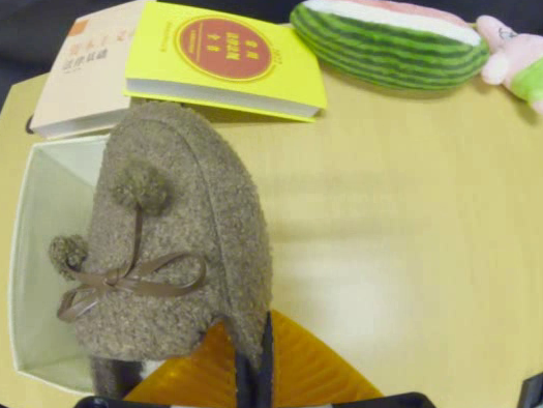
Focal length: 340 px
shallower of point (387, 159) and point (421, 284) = point (421, 284)
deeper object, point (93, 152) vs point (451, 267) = point (451, 267)
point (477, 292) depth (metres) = 0.36
